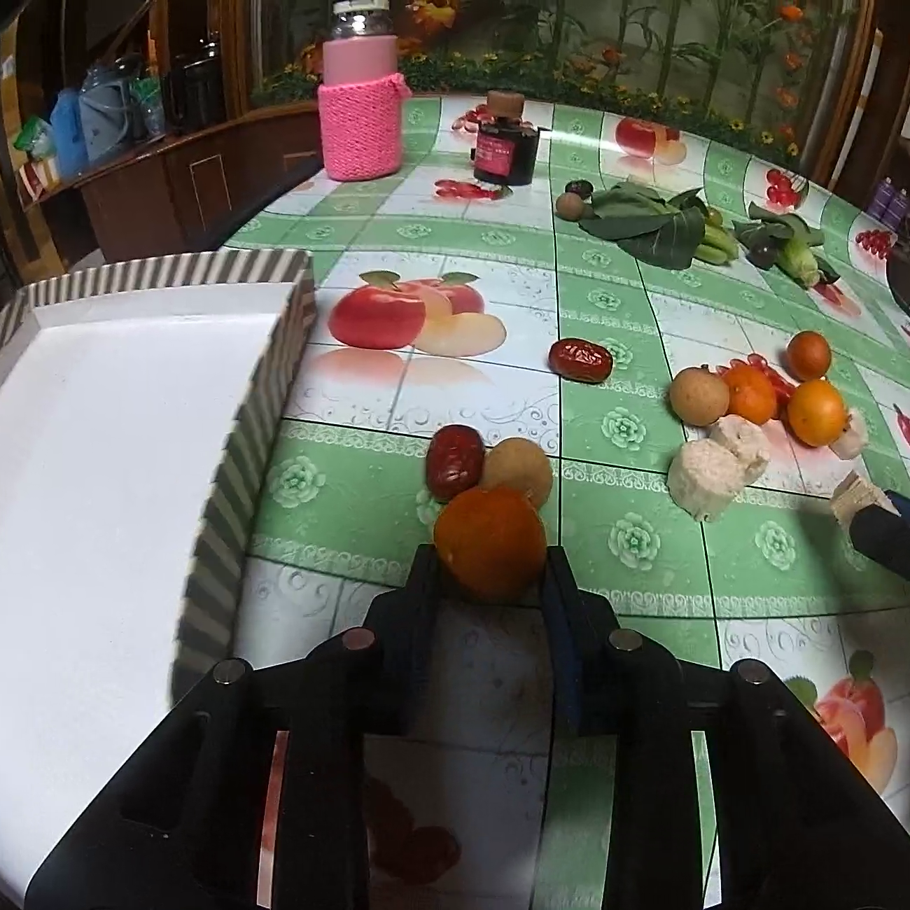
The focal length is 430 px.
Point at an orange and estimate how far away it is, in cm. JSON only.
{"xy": [491, 542], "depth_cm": 10.6}
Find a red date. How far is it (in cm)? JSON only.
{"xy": [572, 358], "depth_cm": 18.1}
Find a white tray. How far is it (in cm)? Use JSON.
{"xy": [134, 348], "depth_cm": 16.5}
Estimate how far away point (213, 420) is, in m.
0.152
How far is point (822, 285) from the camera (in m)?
0.334
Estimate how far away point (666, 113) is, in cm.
85.5
